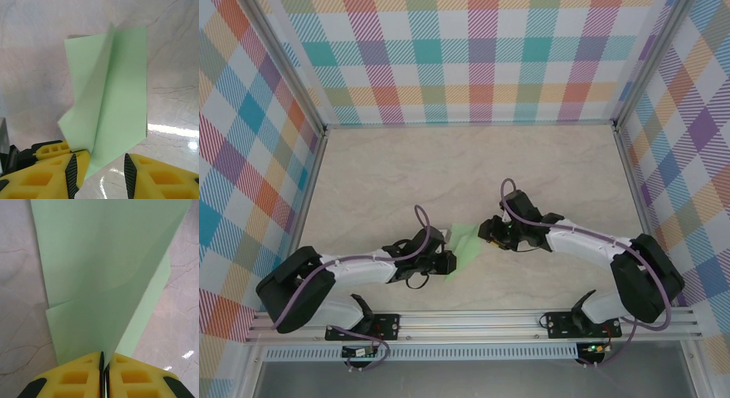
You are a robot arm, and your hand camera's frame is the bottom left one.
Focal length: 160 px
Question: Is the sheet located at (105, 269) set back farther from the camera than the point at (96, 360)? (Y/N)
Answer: Y.

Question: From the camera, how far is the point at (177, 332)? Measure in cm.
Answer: 13.8

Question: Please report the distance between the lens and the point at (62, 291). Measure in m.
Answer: 0.089

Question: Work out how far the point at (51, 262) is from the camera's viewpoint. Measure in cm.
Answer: 8.5

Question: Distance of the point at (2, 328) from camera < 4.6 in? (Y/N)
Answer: Y.

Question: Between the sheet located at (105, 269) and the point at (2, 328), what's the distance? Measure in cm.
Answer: 6.5

